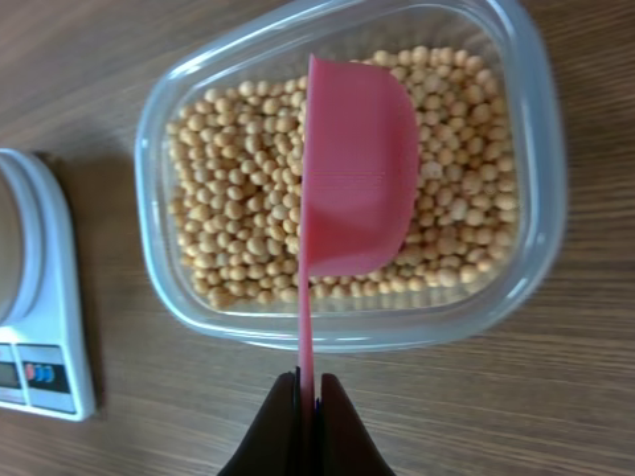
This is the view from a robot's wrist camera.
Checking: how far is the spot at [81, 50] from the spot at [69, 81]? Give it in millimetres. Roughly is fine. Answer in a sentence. The distance from the spot at [81, 50] to the spot at [69, 81] is 26 mm.
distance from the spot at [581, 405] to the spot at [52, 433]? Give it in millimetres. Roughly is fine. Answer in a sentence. Taking depth into account, the spot at [581, 405] and the spot at [52, 433] are 398 mm apart.
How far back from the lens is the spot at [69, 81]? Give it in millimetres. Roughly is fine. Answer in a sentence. Relative to the camera, the spot at [69, 81] sits at a depth of 332 mm.
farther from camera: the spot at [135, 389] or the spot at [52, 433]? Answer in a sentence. Depth comparison of the spot at [135, 389] and the spot at [52, 433]: the farther is the spot at [52, 433].
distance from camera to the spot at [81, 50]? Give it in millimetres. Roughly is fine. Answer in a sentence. Seen from the camera, the spot at [81, 50] lies at a depth of 323 mm.
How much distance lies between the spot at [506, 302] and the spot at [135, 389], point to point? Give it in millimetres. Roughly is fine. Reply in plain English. Straight-line distance, the spot at [506, 302] to the spot at [135, 389]: 277 mm.
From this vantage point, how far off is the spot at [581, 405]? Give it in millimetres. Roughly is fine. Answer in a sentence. The spot at [581, 405] has a depth from the camera of 173 mm.
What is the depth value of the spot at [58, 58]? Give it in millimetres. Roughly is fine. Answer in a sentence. The picture puts the spot at [58, 58] at a depth of 338 mm.
